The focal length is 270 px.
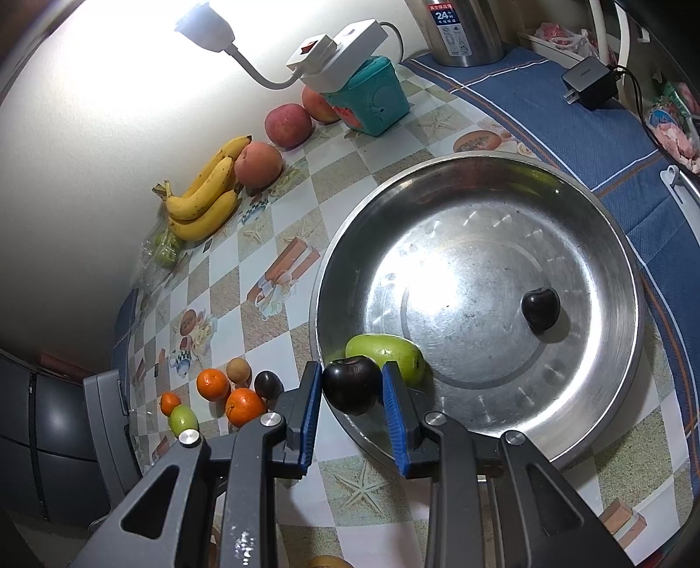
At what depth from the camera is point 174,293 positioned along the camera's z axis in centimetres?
41.4

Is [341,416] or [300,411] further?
[341,416]

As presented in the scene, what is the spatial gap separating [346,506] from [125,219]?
70.8 cm

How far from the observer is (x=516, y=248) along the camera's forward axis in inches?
6.65

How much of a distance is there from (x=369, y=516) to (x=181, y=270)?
0.480 metres

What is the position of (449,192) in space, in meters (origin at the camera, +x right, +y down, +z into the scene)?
(0.084, -0.089, 0.198)

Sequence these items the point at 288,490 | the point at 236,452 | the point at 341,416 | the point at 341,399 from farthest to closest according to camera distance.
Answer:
the point at 288,490 → the point at 341,416 → the point at 341,399 → the point at 236,452

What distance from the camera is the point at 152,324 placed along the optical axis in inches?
17.12

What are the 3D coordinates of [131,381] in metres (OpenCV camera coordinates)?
(-0.506, 0.189, 0.450)

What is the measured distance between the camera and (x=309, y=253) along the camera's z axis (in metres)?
0.269

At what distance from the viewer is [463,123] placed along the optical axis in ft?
0.744

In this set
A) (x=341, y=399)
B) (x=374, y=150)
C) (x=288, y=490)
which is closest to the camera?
(x=341, y=399)

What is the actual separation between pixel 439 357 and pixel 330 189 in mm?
214

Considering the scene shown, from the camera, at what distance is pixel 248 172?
330 mm

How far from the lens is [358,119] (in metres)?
0.265

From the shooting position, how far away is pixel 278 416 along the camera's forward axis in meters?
0.081

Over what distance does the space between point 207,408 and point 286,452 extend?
0.277 meters

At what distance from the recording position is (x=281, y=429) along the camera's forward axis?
0.077 meters

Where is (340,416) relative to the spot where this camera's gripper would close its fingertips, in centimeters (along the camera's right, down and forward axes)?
(-0.6, 3.9, 3.3)

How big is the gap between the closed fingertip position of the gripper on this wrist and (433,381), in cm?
7.4

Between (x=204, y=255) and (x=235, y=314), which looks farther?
(x=204, y=255)

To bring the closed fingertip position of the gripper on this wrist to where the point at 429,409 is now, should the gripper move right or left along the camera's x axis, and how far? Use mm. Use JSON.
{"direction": "right", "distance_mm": 28}

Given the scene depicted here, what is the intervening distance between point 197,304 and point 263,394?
21.6 cm

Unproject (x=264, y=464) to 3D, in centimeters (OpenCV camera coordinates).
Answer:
(-2.2, 4.4, 6.0)

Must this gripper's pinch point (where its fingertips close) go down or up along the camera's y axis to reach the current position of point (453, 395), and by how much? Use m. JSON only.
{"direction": "down", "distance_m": 0.027}

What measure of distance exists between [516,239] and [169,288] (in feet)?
1.765

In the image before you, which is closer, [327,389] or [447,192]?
[327,389]
